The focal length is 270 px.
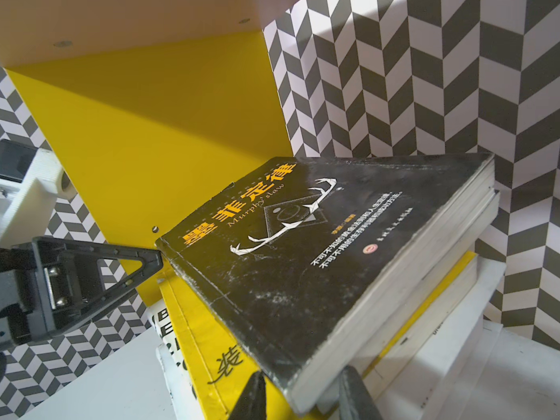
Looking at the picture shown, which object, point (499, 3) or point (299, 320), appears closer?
point (299, 320)

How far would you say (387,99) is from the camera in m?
0.28

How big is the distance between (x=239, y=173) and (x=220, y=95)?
74mm

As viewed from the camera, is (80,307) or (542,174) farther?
(542,174)

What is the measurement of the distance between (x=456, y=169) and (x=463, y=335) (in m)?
0.07

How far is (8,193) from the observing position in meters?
0.21

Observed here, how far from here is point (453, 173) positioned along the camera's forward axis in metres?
0.14

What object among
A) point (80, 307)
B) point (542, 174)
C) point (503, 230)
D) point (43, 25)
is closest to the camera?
point (43, 25)

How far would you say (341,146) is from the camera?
351mm

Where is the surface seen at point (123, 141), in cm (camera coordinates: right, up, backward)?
(-12.8, 5.1, -21.8)

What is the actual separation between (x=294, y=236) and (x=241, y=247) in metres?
0.03

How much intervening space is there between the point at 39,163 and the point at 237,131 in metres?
0.17

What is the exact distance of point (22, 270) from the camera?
171mm

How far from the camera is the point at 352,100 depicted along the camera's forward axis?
1.029 feet

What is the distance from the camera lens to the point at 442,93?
0.798 ft

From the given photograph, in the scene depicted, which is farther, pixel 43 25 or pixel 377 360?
pixel 43 25

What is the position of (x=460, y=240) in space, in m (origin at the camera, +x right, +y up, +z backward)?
(0.086, -0.014, -0.130)

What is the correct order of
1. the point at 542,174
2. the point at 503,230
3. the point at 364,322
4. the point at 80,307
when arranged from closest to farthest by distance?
the point at 364,322 → the point at 80,307 → the point at 542,174 → the point at 503,230

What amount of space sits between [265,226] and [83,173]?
151 mm

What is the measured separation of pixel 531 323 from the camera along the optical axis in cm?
26.7

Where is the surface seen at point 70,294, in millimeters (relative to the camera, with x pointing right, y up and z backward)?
(-145, -54, -178)

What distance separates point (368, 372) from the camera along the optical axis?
102 mm

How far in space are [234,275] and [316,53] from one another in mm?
283
